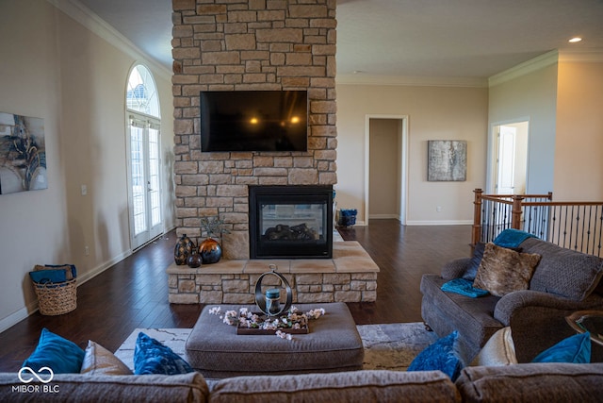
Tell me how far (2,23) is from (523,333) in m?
4.67

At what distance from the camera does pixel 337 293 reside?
4246 millimetres

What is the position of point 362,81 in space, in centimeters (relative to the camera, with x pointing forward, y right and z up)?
(868, 127, 250)

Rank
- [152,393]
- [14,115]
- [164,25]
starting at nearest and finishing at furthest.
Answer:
[152,393] → [14,115] → [164,25]

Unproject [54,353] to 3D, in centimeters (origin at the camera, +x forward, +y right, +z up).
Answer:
(140, -83, -51)

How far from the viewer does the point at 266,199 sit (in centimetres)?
448

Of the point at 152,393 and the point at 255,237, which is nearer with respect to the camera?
the point at 152,393

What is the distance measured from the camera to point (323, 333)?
2521 millimetres

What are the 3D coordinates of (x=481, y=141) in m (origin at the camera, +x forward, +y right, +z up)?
(9.09, 3.95, 1.32)

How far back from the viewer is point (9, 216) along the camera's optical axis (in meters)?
3.64

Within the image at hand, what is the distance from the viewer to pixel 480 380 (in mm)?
1185

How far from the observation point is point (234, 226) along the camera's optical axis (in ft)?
14.8

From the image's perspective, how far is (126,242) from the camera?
20.5 feet

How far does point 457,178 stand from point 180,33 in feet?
22.2

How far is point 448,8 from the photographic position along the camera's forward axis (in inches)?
191

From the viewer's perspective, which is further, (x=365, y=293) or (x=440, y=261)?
(x=440, y=261)

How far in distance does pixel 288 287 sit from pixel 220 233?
6.61 feet

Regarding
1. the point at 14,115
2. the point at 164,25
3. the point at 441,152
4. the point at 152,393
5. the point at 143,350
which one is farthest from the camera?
the point at 441,152

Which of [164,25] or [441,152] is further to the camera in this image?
[441,152]

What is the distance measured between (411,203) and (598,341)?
7.14m

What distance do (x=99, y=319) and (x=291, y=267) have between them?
185cm

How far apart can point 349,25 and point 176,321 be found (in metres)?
4.16

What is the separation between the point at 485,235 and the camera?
23.0 feet
